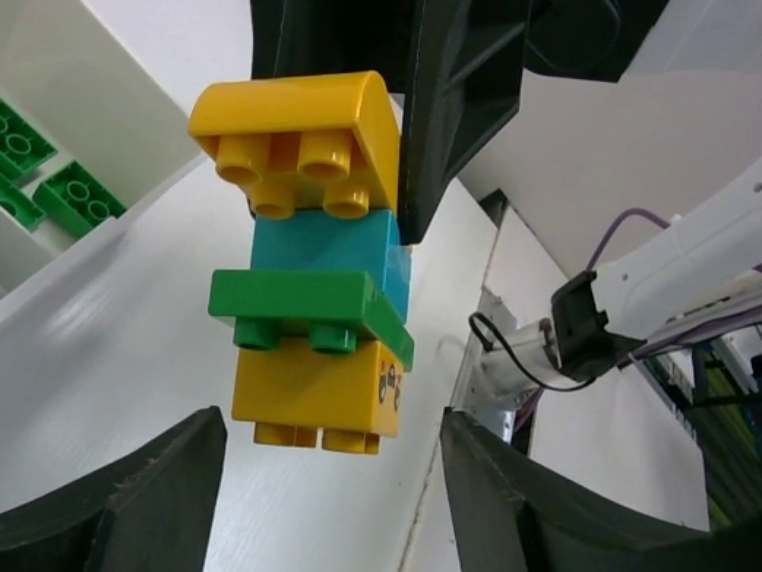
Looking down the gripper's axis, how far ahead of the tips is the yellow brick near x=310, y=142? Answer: The axial distance from the jaws to the yellow brick near x=310, y=142 is 1.1 centimetres.
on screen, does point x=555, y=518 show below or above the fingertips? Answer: Point x=555, y=518 appears below the fingertips in the image.
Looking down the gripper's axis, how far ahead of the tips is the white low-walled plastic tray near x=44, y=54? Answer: The axial distance from the jaws to the white low-walled plastic tray near x=44, y=54 is 27.7 centimetres.
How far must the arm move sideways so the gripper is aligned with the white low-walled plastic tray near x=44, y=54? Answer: Compared with the fingertips, the white low-walled plastic tray near x=44, y=54 sits off to the side by 17.9 centimetres left.
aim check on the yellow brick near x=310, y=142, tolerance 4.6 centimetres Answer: no
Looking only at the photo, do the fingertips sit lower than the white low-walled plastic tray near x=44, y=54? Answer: Yes.
